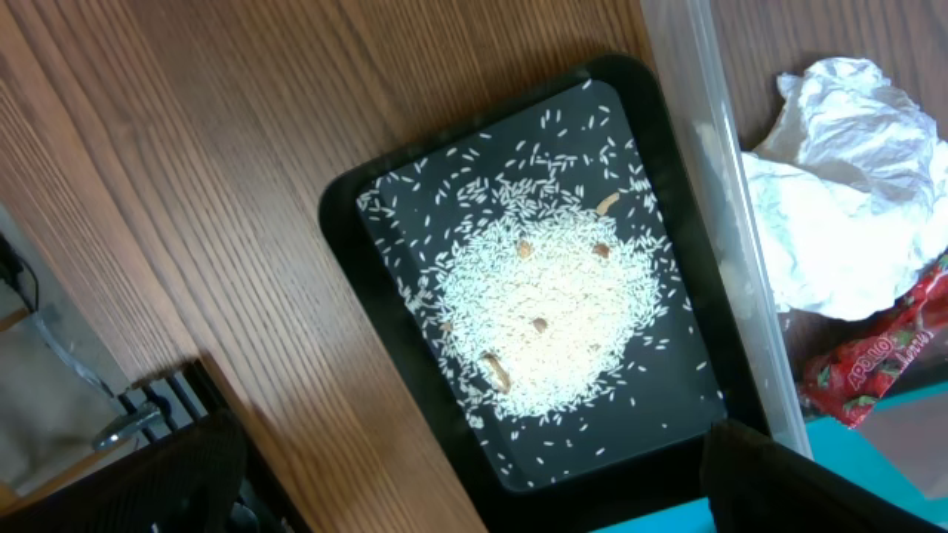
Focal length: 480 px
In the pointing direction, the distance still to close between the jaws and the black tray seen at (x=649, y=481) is 16.0 cm.
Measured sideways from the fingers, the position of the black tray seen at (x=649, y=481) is 12.0 cm to the right.
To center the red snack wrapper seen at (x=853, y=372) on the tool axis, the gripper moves 21.5 cm to the right and 10.0 cm down.
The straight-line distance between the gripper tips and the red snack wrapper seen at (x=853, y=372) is 27.9 cm.
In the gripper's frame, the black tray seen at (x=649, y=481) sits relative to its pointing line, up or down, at 20.4 cm down.
